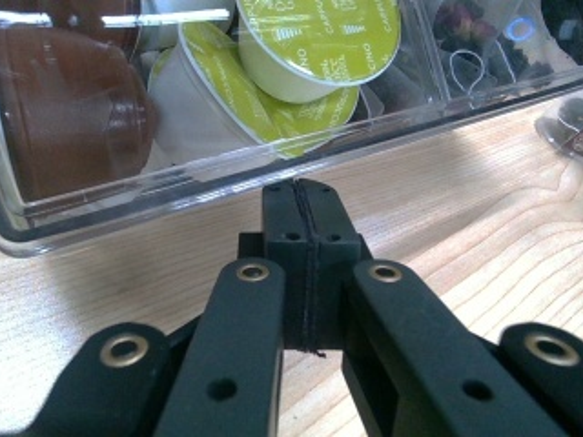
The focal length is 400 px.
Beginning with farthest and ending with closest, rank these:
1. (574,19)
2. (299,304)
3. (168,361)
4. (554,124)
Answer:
1. (554,124)
2. (574,19)
3. (299,304)
4. (168,361)

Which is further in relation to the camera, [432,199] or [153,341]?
[432,199]

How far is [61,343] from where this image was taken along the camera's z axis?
5.11 inches

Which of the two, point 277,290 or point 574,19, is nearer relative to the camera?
point 277,290

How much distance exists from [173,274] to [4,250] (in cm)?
8.9

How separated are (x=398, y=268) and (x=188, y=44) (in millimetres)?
76

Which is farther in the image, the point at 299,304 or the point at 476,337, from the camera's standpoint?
the point at 299,304

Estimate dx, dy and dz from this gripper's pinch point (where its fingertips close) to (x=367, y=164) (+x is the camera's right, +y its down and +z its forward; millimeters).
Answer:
(39, -38, 112)

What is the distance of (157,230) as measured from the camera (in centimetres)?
16.3

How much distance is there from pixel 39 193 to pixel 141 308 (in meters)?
0.08

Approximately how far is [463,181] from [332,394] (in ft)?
0.52

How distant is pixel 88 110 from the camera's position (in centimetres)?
8.3

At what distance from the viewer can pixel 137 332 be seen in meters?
0.06

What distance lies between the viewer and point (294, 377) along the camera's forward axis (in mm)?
150

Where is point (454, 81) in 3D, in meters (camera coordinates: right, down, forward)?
(0.075, -0.063, 0.185)

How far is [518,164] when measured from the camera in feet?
0.90

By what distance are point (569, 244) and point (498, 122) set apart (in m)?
0.10

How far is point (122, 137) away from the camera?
0.09 metres

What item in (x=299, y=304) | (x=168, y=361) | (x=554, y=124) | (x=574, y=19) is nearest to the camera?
(x=168, y=361)

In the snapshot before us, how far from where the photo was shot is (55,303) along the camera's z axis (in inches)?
5.34

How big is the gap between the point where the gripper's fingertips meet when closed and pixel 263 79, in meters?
0.05

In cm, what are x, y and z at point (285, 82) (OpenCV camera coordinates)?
(-0.2, -3.9, 11.3)

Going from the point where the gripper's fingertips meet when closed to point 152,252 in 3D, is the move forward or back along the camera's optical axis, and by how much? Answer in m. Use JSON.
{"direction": "forward", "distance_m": 0.044}

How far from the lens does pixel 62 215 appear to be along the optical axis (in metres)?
0.07

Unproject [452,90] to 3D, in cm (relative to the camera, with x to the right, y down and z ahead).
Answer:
(7.3, -5.8, 18.2)

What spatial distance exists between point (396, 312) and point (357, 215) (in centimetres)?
13.8

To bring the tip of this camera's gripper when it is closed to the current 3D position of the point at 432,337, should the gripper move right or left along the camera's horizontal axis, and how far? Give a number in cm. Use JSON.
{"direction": "right", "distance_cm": 1.8}
